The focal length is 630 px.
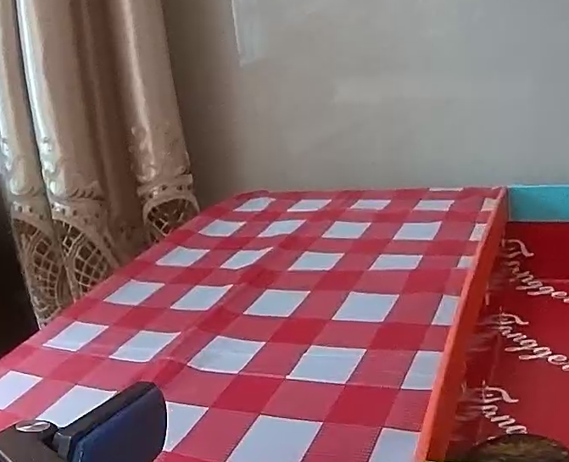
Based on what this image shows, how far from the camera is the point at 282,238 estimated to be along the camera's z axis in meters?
0.480

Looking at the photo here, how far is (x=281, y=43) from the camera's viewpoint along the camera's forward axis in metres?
0.614

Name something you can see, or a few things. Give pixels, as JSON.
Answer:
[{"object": "brown fruit", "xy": [520, 453]}]

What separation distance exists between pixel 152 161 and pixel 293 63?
0.172 m

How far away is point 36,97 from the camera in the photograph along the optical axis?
1.830 ft

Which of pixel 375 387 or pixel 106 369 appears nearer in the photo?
pixel 375 387

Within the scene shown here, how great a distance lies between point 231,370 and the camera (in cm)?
30.8

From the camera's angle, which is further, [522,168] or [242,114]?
[242,114]

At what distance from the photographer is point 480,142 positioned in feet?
1.851

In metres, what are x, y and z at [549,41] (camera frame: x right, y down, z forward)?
(0.231, -0.170, 0.508)

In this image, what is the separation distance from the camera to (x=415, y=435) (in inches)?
9.18

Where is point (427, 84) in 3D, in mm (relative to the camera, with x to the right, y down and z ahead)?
(131, -137, 567)

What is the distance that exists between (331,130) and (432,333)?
34.9 cm

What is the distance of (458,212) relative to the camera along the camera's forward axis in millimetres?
479

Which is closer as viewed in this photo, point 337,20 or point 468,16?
point 468,16

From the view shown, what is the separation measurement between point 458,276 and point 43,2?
1.460 feet

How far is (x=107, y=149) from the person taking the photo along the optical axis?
2.025ft

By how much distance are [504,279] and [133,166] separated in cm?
42.7
